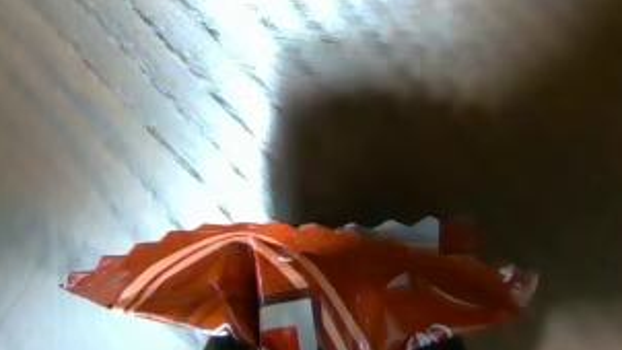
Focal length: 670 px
From the lens, the point at 505,198 is about 0.09 metres away.
Of the point at 44,42 and the point at 447,322, nearest the camera position is the point at 447,322.
Seen from the camera, the point at 242,293 lies at a depth of 0.09 metres.
The distance from the camera to the point at 423,297 is 0.08 metres.
distance from the point at 44,42 to the point at 447,322 is roughly 0.07 metres
The distance of the point at 279,311 from the point at 423,19 is about 0.04 metres.
In camera coordinates, the point at 279,311 has a depth of 0.08 metres.
The point at 423,19 sits 0.08 metres from the camera.
